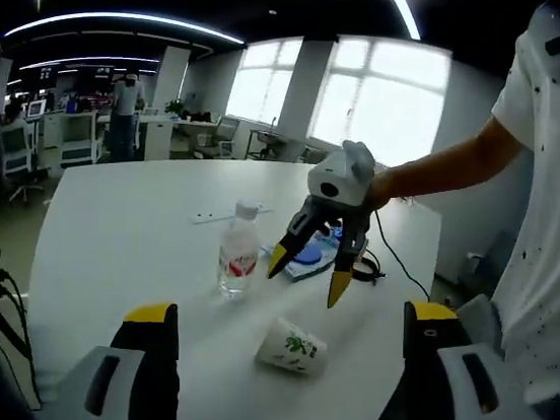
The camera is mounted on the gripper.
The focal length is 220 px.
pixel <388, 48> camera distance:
1992 mm.
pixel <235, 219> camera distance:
296 mm.
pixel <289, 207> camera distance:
792 mm.
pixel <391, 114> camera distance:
2218 mm.
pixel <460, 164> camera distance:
240 mm.
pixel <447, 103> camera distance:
1663 mm.
